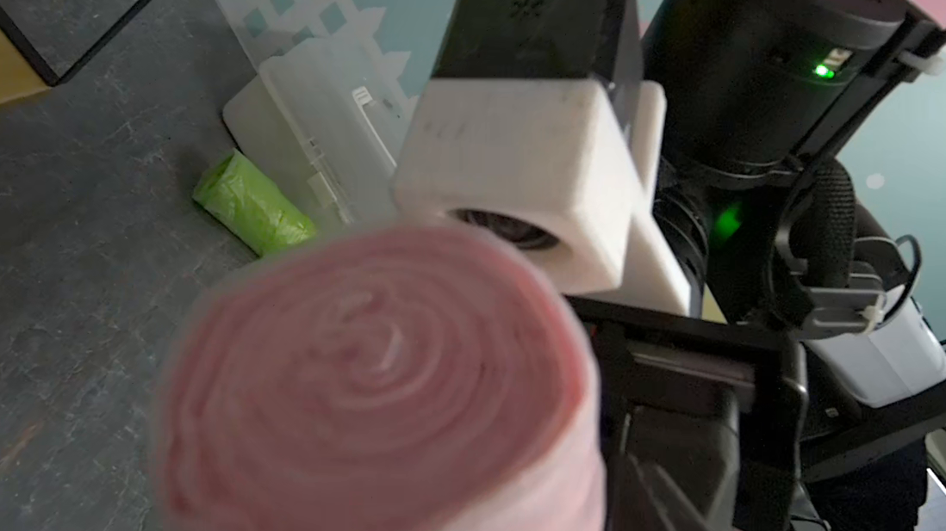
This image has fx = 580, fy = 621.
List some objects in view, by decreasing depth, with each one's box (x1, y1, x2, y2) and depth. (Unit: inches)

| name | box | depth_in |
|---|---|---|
| white plastic box | [222, 36, 408, 232] | 22.4 |
| green plastic bag roll | [193, 151, 316, 256] | 19.8 |

